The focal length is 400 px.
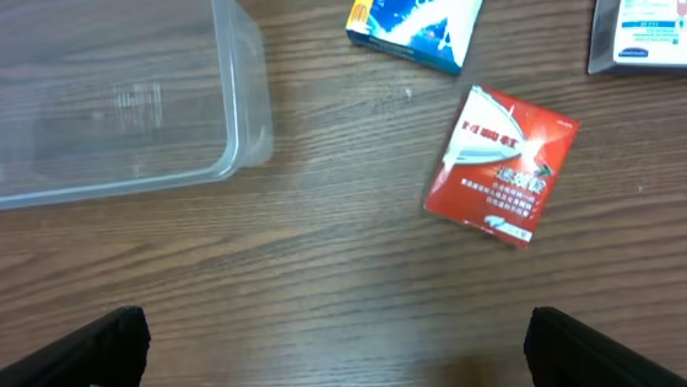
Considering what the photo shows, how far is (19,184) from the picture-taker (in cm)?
33.9

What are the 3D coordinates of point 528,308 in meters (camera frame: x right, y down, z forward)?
(0.131, 0.082, 0.288)

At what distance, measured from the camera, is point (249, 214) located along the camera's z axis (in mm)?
313

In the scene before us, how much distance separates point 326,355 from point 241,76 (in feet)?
0.709

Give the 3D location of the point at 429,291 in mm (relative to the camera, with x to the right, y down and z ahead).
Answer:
(63, 72, 297)

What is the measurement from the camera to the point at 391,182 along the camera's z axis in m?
0.296

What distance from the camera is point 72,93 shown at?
327mm

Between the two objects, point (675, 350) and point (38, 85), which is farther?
point (38, 85)

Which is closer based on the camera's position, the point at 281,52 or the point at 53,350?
the point at 53,350

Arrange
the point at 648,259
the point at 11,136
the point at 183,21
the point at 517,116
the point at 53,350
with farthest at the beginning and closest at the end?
the point at 11,136
the point at 183,21
the point at 648,259
the point at 517,116
the point at 53,350

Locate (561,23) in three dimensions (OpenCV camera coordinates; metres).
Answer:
(0.150, -0.117, 0.274)

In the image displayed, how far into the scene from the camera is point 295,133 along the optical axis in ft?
0.998

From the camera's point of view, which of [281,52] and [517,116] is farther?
[281,52]

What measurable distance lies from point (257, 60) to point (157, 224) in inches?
6.17

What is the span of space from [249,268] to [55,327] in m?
0.190

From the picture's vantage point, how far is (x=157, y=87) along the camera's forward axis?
0.317 meters

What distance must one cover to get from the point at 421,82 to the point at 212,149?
16.9 cm

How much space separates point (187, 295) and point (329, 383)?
13.4cm

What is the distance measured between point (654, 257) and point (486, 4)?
20.8 cm

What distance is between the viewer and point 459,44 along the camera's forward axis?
255 mm

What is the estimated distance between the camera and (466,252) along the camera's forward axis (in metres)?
0.291

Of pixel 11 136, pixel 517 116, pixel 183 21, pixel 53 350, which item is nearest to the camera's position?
pixel 53 350

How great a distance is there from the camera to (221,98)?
1.018 feet
